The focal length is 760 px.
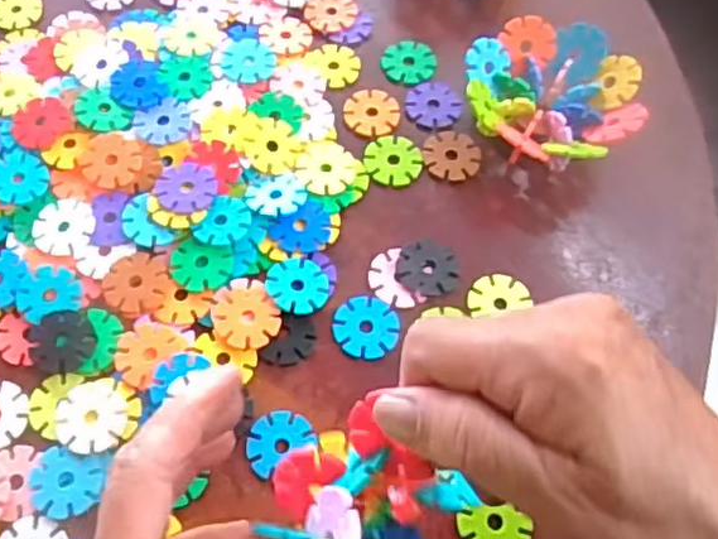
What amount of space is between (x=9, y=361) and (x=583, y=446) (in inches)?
10.80

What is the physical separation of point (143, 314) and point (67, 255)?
0.051 meters

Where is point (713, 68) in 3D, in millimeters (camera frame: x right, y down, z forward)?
(457, -261, 1019)

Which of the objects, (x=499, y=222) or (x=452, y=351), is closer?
(x=452, y=351)

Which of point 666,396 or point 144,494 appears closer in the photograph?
point 666,396

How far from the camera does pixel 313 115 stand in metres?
0.425

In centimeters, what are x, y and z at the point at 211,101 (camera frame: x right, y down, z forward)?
(-8.3, -9.4, 41.6)

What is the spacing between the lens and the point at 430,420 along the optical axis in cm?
21.4

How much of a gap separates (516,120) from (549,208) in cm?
5.1

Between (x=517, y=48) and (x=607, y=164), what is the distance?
0.080 metres

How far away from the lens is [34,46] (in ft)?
1.410

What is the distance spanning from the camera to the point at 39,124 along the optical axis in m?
0.397

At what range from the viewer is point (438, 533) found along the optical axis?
1.094ft

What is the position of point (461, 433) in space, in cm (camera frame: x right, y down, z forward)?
(2.7, 4.4, 20.8)

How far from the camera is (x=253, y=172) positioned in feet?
1.323

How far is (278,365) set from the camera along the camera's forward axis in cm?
36.5

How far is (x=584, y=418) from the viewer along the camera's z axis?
0.639 feet

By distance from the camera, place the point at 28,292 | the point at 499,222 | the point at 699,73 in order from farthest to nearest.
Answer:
the point at 699,73
the point at 499,222
the point at 28,292

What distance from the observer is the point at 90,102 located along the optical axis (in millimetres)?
405

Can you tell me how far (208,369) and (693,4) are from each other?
0.856 meters

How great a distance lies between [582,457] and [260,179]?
0.251m

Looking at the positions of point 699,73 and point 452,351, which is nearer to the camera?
point 452,351

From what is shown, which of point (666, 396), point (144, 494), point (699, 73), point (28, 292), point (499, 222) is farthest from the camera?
point (699, 73)
